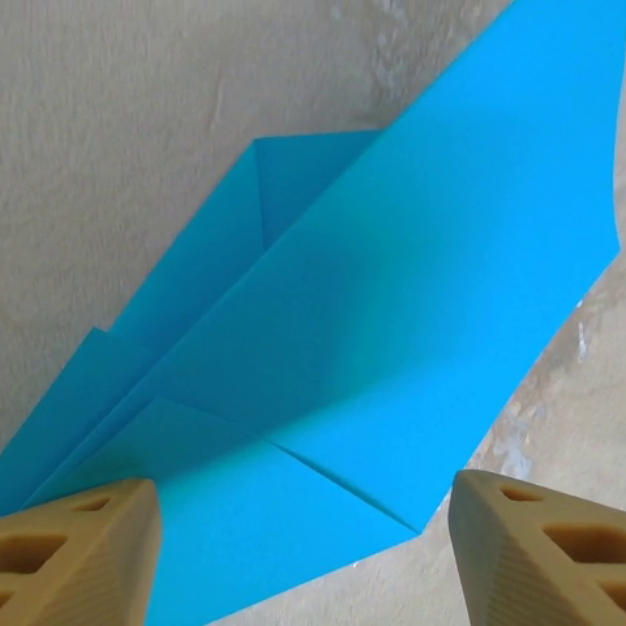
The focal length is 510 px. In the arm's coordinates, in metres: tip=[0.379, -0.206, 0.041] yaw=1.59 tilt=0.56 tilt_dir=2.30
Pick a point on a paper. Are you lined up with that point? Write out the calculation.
Paper: pixel (346, 316)
Going straight down, the gripper lands at: (274, 470)
Offset right in the picture ≈ 0.013 m
Offset up in the picture ≈ 0.033 m
Picture right, in the arm's axes = (cos(yaw), sin(yaw)) = (cos(1.59), sin(1.59)) = (-0.019, 1.000)
Picture up, in the arm's axes = (-sin(yaw), cos(yaw)) = (-1.000, -0.019)
Move = offset right × picture right + offset up × picture up = 0.013 × (-0.019, 1.000) + 0.033 × (-1.000, -0.019) = (-0.033, 0.012) m
Target = tip + move = (0.379, -0.206) + (-0.033, 0.012) = (0.346, -0.194) m
Length of the move = √((-0.033)² + 0.012²) = 0.035 m
Lined up (within 0.02 m)? 0.035 ≥ 0.02, so no
